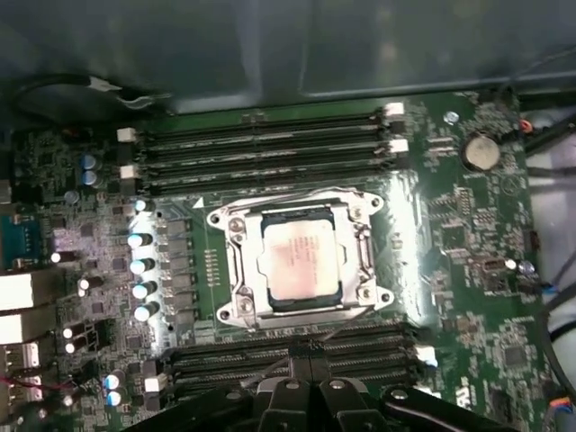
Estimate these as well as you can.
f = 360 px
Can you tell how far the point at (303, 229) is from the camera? It's about 20.1 centimetres away.
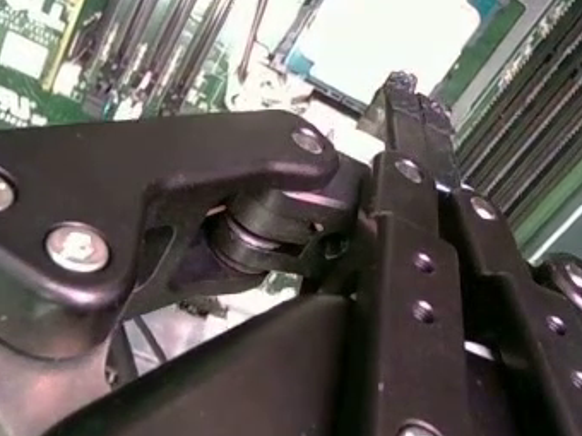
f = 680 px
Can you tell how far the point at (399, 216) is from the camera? It's about 10.0 centimetres away.
